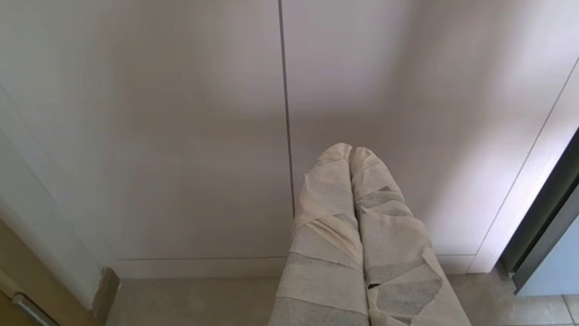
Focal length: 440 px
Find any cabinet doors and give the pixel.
(203, 107)

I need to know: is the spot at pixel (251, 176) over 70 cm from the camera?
Yes.

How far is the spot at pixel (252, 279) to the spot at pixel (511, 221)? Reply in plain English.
Somewhere around 67.1 cm.

